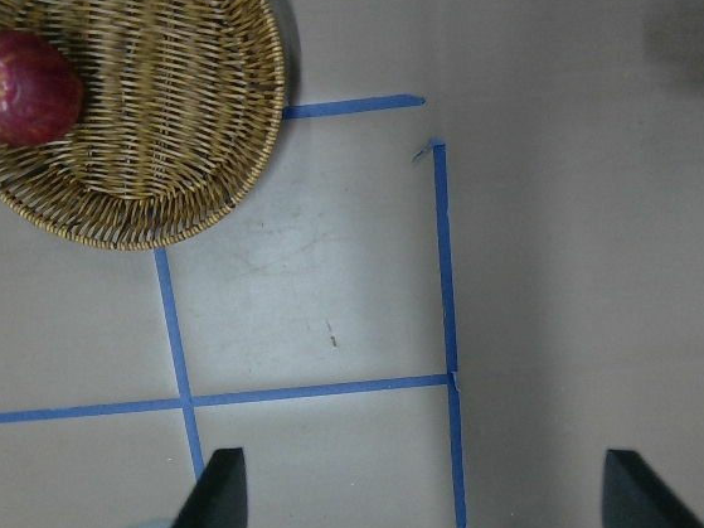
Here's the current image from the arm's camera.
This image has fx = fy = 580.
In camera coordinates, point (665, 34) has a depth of 46.3cm.
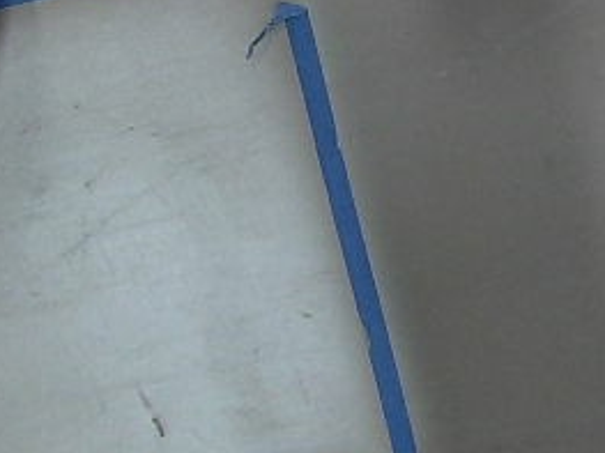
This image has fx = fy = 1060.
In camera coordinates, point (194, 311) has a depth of 44.6cm.
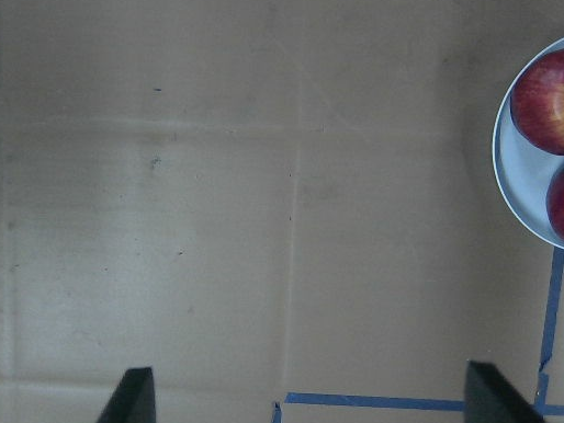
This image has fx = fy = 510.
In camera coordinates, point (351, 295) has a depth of 44.9cm.
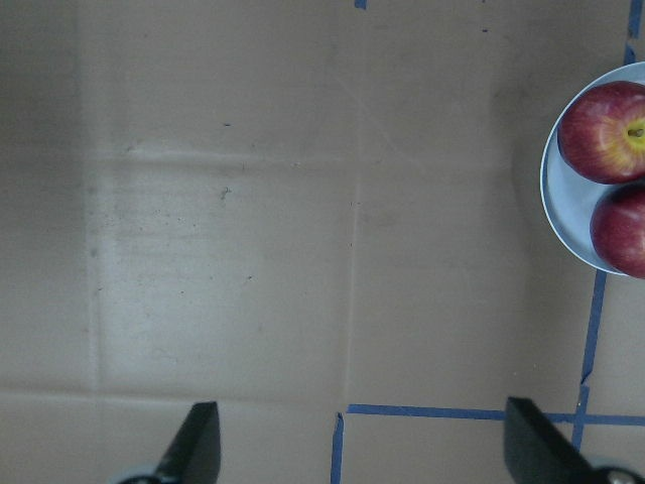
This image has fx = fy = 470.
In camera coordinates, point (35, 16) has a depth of 40.6cm.
